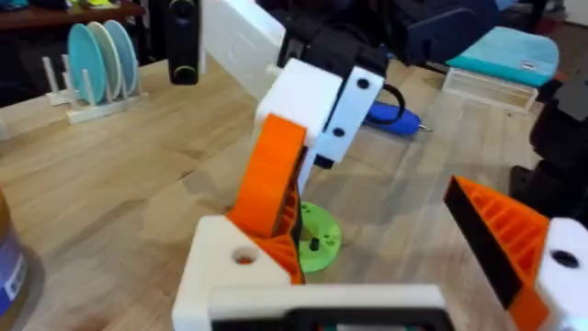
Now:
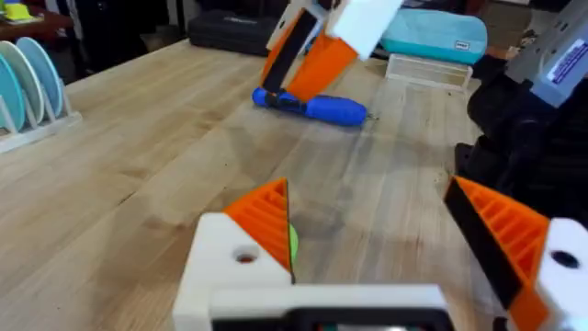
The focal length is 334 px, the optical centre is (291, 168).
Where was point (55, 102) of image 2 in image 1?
[129, 81]
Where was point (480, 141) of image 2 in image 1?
[540, 166]
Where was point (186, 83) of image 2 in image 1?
hidden
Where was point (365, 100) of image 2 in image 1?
[419, 111]
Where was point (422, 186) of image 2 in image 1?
hidden
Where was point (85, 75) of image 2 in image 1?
[147, 62]
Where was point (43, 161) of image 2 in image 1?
[114, 133]
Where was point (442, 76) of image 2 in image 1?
[503, 96]
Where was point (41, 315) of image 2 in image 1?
[105, 268]
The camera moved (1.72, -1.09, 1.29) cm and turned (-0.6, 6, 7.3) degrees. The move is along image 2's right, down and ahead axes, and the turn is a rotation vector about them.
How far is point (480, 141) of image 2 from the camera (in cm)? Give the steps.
Match in image 1: (540, 166)
Lens distortion: small
Without the rotation = (540, 166) rotated by (0.6, -6, -7.3) degrees = (487, 135)
Parallax in x = 487 - 480 = 7 px, too small to triangulate
Depth ≈ 45.3 cm
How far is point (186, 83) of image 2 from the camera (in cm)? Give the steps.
Match in image 1: hidden, so can't triangulate
Depth ≈ 68.2 cm
